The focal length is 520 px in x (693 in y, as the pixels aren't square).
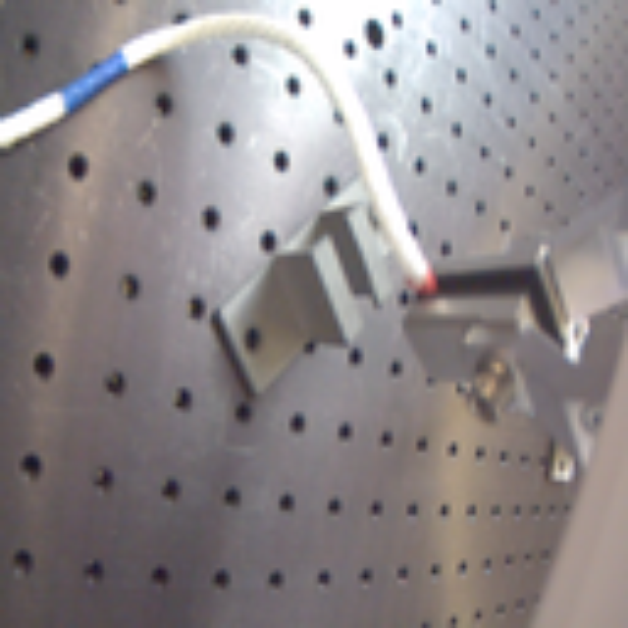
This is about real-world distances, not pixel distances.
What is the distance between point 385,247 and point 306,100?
5.9 cm

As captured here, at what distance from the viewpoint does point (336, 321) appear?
179mm

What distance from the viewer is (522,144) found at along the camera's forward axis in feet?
0.96

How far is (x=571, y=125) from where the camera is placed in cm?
33.6

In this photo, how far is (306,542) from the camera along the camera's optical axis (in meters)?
0.21

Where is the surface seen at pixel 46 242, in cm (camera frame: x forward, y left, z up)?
(14.6, 8.5, 1.8)

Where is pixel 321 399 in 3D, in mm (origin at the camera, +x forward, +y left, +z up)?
(209, -1, -25)

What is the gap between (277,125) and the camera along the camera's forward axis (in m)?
0.19

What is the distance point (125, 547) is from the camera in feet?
0.53

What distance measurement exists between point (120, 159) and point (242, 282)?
0.183ft

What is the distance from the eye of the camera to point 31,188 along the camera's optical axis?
142 mm

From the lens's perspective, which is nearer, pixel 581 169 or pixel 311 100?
pixel 311 100

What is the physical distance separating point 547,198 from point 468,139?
0.284 ft

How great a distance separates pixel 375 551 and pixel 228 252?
124mm

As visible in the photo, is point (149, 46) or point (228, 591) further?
point (228, 591)

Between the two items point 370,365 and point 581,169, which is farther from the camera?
point 581,169

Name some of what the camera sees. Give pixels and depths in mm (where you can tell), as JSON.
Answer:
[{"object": "cable", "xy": [360, 134]}, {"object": "fixture", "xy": [306, 301], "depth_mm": 188}]

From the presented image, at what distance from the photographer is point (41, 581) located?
14.5cm
